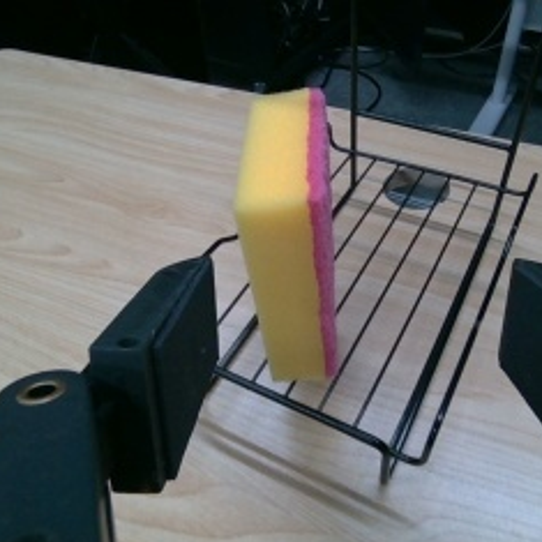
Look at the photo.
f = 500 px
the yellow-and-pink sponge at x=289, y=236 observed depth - 16 cm
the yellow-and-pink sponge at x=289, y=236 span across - 3 cm
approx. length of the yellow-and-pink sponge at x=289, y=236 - 12 cm
